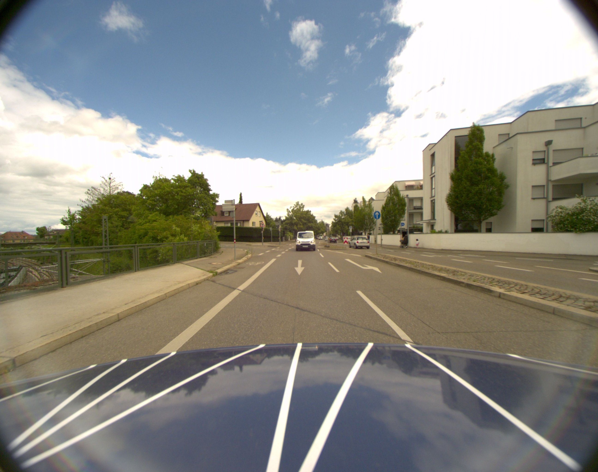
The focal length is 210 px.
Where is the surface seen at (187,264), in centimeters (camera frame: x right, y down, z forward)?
(-616, 144, 1148)

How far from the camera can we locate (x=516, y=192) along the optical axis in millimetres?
18049

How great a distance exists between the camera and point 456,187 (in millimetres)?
19551

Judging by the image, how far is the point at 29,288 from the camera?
20.0 feet

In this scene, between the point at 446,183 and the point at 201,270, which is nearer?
the point at 201,270

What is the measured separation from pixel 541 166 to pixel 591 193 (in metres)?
3.84

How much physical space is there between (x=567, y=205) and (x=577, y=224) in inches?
121

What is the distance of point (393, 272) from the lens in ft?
29.7

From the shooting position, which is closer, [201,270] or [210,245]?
[201,270]

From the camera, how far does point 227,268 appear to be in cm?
1060

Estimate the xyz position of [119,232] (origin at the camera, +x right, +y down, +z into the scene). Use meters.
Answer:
(-26.04, -0.79, 30.34)

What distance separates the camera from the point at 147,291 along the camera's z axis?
6.13 meters

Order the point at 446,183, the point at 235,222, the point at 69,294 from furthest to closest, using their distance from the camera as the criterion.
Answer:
the point at 235,222 > the point at 446,183 > the point at 69,294

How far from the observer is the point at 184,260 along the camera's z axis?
13195 mm

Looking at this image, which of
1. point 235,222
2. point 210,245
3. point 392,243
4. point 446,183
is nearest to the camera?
point 210,245

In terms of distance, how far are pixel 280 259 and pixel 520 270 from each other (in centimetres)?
1251

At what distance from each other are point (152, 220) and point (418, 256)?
23.1 metres

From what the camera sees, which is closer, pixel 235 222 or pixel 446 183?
pixel 446 183

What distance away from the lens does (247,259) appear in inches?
543

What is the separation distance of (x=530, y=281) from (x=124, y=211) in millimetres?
47201

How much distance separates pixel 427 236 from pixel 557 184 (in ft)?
33.0

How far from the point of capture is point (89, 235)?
46186mm

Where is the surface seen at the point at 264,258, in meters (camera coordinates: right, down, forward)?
(-2.67, 1.49, 15.71)
